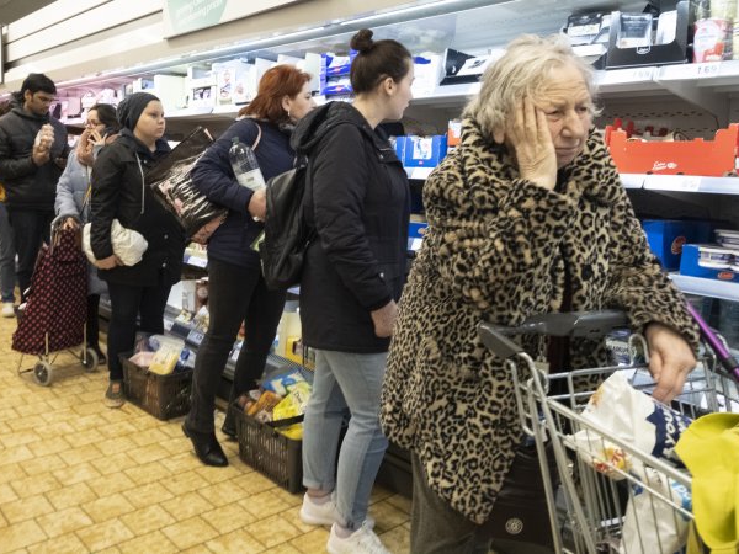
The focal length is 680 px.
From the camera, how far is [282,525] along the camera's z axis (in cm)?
255

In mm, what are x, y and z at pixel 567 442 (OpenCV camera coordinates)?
(322, 270, 1098)

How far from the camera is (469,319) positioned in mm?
1306

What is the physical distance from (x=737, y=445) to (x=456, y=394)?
57 centimetres

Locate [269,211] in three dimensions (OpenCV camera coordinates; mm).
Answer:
(-330, -217, 2228)

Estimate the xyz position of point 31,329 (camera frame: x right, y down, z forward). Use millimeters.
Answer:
(-1955, 303, 3928)

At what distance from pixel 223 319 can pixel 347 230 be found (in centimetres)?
111

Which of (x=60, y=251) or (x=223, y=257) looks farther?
(x=60, y=251)

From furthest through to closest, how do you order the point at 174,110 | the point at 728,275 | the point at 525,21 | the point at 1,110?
the point at 1,110
the point at 174,110
the point at 525,21
the point at 728,275

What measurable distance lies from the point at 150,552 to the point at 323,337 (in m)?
1.00

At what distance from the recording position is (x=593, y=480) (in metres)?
1.19

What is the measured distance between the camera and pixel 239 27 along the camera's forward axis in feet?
12.8

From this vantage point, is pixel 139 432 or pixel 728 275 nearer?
pixel 728 275

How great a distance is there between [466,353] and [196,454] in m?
2.17

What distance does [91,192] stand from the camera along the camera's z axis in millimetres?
3396

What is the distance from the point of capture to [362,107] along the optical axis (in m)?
2.14

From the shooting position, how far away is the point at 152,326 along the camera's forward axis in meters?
3.96

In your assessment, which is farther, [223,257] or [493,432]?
[223,257]

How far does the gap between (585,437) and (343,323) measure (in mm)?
1104

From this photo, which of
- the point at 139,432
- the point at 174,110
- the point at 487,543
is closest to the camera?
the point at 487,543

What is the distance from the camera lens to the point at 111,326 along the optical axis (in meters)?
3.73

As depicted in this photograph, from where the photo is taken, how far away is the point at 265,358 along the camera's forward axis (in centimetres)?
321

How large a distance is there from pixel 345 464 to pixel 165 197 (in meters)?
1.56
